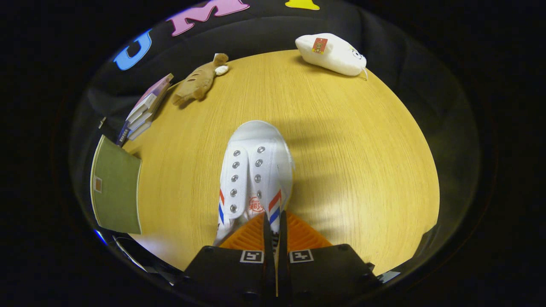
The brown plush toy seen at (199,81) is less than 200 millimetres from camera, true? Write 1 for yes and 0 for no.
Answer:
0
Between the white canvas shoe seen at (255,170) and the brown plush toy seen at (199,81), what's the distance (millimetres)?
Answer:
348 millimetres
Quick one: depth of point (301,170) (millimetres)?
Answer:
Depth: 184 millimetres.
Which is nearest the camera out of the wooden table seen at (341,140) and the white canvas shoe seen at (255,170)?
Answer:
The closer one is the white canvas shoe.
